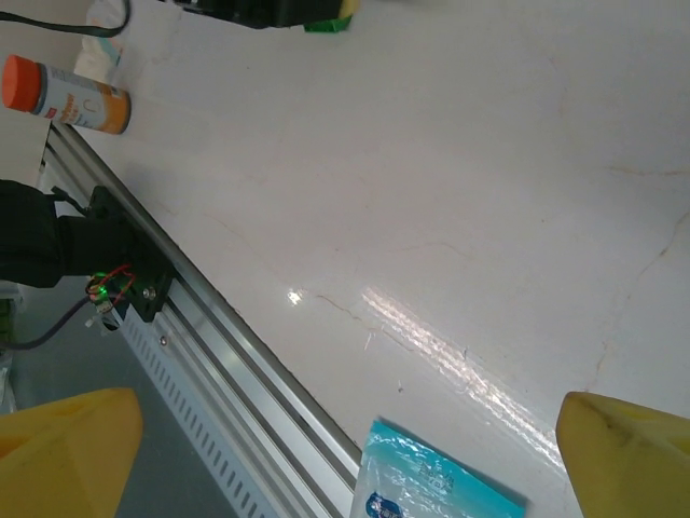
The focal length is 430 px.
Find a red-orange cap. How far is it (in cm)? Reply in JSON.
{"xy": [21, 83], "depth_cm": 40.5}
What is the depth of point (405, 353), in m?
0.259
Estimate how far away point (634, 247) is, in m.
0.189
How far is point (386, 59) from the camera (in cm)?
27.2
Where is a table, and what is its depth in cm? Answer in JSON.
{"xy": [431, 162], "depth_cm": 25.1}
